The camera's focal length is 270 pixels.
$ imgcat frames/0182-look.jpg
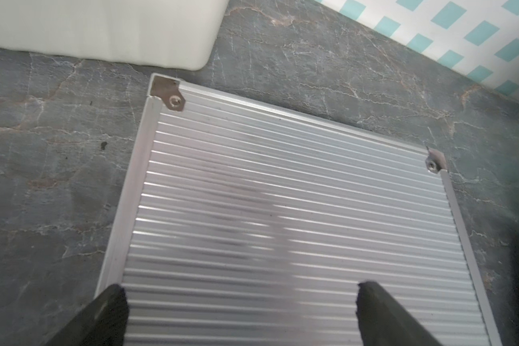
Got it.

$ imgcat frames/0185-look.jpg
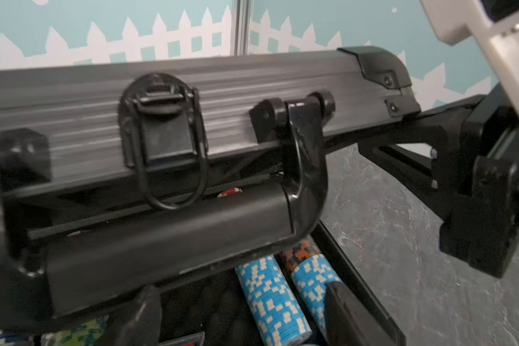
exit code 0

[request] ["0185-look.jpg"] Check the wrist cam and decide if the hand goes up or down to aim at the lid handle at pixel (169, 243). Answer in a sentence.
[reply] Nudge it up.
